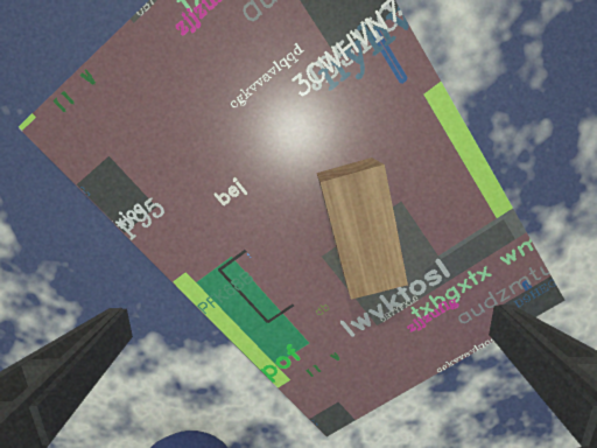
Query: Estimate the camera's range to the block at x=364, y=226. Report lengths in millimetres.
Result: 137 mm from the camera.
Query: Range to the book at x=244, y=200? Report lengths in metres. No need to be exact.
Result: It's roughly 0.15 m from the lens.
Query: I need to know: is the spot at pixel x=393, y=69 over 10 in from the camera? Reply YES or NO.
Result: NO
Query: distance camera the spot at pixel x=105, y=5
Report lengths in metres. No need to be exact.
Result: About 0.14 m from the camera.
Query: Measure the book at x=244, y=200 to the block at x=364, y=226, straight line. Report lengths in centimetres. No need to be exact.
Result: I get 6 cm.
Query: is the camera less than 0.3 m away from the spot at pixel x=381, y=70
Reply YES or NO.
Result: YES
